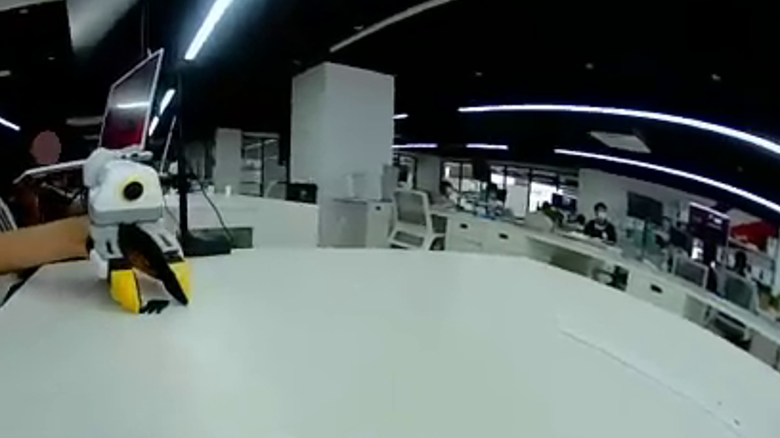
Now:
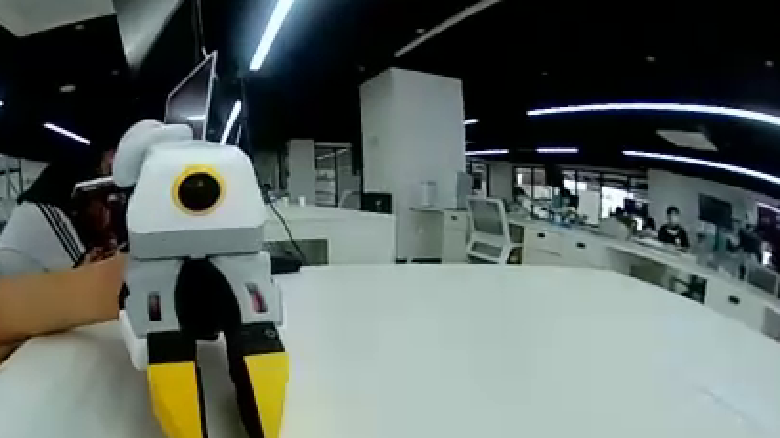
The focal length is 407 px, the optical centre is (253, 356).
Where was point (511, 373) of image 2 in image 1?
[415, 330]
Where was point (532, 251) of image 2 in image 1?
[454, 240]
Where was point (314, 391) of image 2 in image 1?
[253, 339]
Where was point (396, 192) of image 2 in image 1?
[321, 182]
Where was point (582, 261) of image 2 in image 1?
[503, 250]
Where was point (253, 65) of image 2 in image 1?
[188, 55]
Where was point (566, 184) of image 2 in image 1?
[494, 179]
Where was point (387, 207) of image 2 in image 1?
[311, 197]
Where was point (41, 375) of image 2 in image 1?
[20, 334]
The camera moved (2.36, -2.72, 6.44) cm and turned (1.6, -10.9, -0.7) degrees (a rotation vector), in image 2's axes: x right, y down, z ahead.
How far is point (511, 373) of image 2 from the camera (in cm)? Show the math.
Same point in image 1: (415, 330)
Lens distortion: too large to triangulate
Estimated depth ≈ 27.8 cm
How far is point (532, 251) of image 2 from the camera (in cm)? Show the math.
Same point in image 1: (454, 240)
Lens distortion: too large to triangulate
Estimated depth ≈ 247.1 cm
